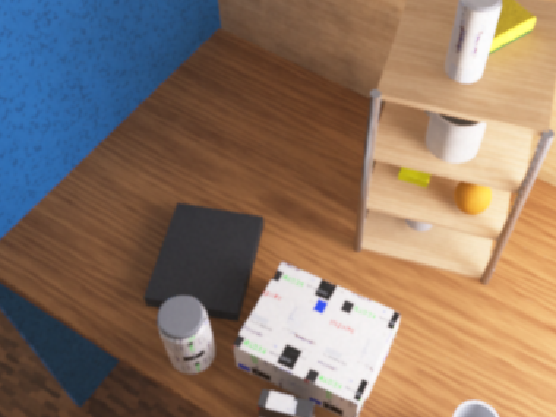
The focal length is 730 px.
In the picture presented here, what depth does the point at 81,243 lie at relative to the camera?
136.0 centimetres

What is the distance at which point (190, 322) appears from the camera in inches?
43.38

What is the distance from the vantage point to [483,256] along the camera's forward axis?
4.282ft

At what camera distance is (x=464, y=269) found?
1291 millimetres

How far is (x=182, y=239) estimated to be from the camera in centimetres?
131.9

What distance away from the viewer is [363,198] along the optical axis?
1183mm

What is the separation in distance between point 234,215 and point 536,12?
0.62 metres

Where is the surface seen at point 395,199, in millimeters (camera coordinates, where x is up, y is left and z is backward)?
(15, -200, -1217)

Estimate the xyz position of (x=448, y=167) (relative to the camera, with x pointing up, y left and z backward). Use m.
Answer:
(0.062, -0.258, -1.082)

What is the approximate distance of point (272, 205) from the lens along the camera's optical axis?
4.572 feet

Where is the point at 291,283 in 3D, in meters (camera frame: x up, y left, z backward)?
(-0.123, -0.024, -1.199)

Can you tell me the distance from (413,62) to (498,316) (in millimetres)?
499

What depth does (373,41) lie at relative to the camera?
1.42 metres

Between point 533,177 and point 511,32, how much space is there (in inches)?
8.25

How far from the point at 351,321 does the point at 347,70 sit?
1.966ft

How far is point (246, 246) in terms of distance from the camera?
4.286 ft
